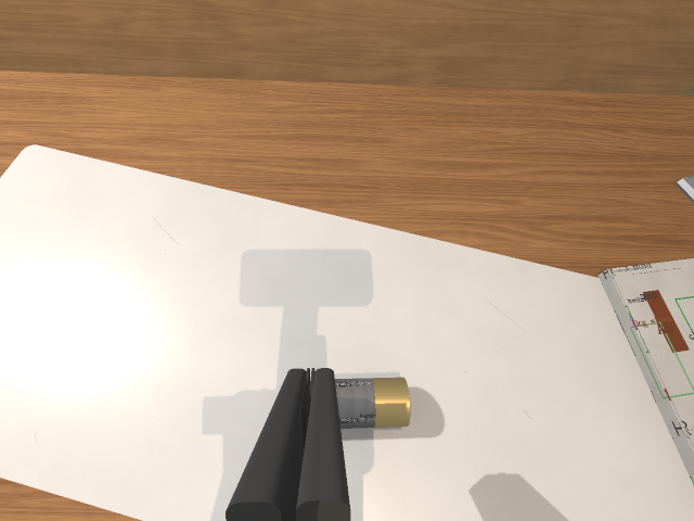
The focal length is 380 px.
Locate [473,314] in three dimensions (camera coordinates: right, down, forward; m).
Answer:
(0.083, 0.035, 0.253)

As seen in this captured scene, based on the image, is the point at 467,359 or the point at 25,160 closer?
the point at 467,359

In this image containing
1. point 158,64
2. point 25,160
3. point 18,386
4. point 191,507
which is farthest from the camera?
point 158,64

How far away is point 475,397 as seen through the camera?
0.755ft

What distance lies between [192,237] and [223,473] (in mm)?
151

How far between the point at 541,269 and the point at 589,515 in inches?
5.70

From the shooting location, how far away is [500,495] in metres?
0.21

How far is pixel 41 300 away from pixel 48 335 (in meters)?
0.03

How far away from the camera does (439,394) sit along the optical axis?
23.0 cm

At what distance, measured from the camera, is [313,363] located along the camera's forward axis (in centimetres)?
23.5

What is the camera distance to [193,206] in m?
0.28

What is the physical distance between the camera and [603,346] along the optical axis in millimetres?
247

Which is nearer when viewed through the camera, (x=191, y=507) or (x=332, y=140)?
(x=191, y=507)

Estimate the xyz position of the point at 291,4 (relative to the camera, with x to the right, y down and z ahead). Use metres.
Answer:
(-0.075, -0.343, 0.515)

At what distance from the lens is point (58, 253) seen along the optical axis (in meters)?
0.26

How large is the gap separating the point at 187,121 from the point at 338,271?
0.598ft

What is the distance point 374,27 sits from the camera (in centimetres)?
54.3
